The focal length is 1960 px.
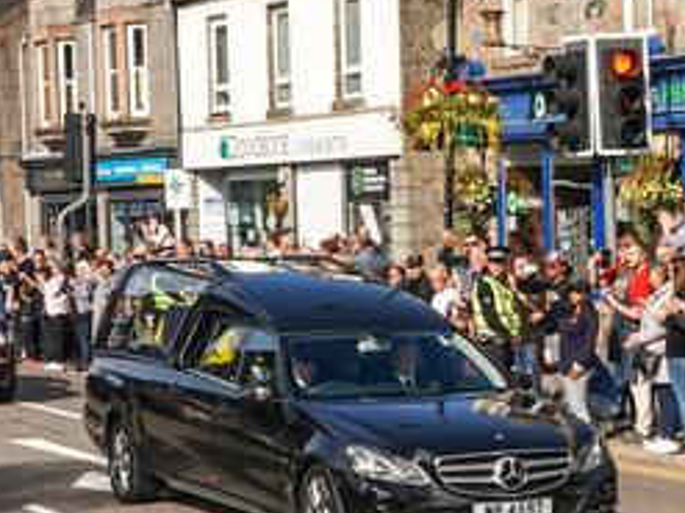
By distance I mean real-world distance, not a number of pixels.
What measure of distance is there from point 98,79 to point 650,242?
21.5 m

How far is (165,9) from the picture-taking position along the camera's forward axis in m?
43.4

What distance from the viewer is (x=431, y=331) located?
13.9 m

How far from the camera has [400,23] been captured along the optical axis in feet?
114

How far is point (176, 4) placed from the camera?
140 feet

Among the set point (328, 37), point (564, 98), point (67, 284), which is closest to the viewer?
point (564, 98)

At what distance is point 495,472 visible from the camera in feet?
39.6

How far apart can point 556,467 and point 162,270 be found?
5.13 meters

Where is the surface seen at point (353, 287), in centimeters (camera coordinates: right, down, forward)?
(8, 23, 1454)

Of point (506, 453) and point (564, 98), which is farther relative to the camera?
point (564, 98)

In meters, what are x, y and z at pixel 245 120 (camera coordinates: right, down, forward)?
(-1.99, -2.78, 40.21)

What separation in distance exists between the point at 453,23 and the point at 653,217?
3.81 m

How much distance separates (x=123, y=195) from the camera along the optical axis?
151 feet

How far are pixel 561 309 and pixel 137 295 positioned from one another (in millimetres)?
4978

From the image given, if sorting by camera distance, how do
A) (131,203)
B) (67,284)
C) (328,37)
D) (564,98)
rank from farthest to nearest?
(131,203)
(328,37)
(67,284)
(564,98)

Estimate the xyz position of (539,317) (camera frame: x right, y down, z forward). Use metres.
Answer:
(1.95, 0.61, 19.64)

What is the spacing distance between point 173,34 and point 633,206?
18493 millimetres

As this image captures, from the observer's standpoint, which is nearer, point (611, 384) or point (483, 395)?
point (483, 395)

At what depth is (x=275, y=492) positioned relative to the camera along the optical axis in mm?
12920

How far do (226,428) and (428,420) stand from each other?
1.71 m

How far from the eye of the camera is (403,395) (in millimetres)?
13143

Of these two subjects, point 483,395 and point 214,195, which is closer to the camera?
point 483,395

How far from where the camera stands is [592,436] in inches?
499
